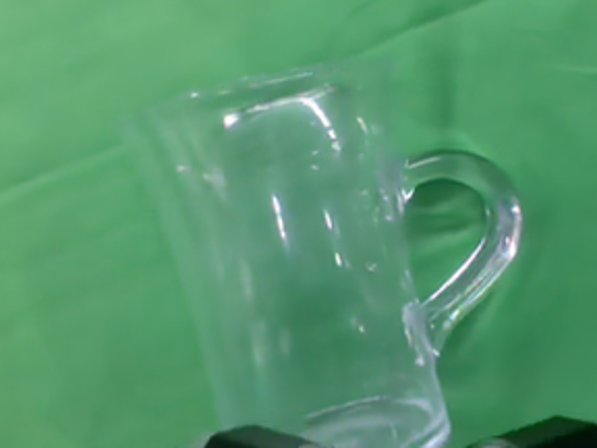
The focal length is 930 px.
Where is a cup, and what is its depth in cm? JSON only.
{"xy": [282, 179], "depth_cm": 34.8}
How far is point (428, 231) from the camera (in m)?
0.342
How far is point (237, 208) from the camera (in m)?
0.350
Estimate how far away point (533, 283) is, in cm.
33.8
